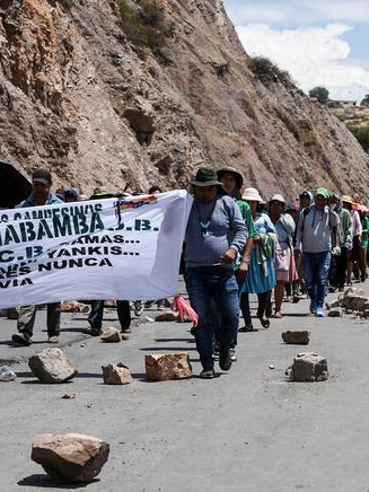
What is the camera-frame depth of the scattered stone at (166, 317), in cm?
1693.8
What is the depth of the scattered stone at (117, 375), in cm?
1014.1
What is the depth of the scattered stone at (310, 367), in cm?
1036.7
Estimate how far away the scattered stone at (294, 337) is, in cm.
1357.8
